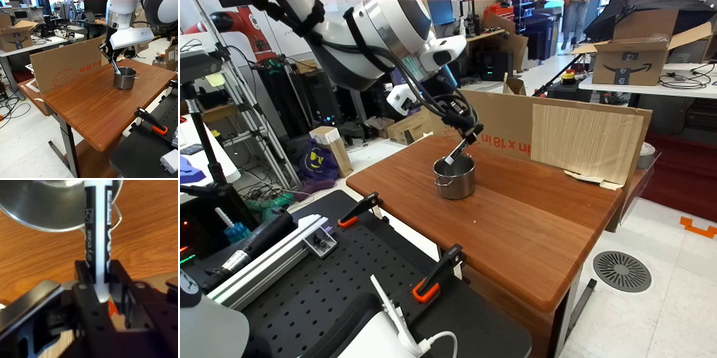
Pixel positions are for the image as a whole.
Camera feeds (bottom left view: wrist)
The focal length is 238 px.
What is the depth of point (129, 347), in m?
0.08
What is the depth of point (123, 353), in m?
0.07
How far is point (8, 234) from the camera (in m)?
0.29
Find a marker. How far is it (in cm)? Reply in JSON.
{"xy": [99, 219], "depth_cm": 14.8}
